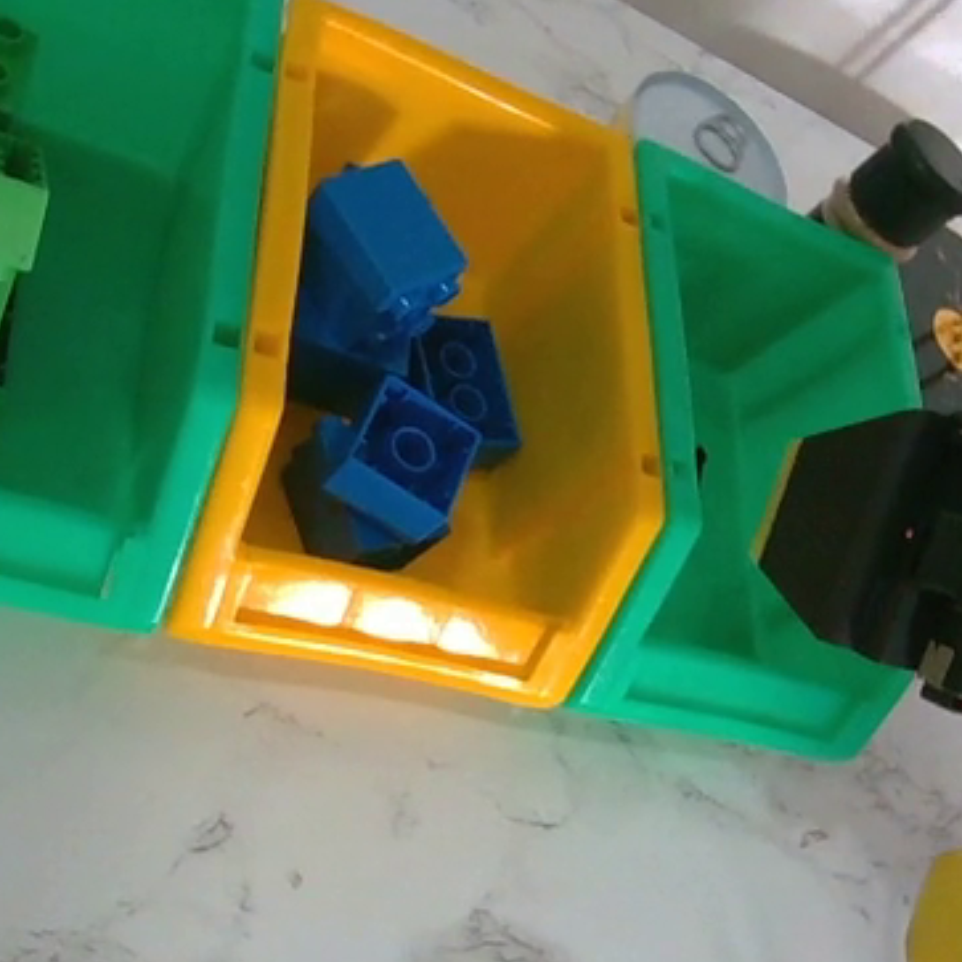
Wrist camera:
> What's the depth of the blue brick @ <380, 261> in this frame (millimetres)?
285 millimetres
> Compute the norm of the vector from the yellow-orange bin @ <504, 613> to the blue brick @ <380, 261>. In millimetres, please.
103 millimetres
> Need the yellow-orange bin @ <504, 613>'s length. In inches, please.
7 inches
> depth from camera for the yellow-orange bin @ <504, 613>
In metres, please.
0.29 metres
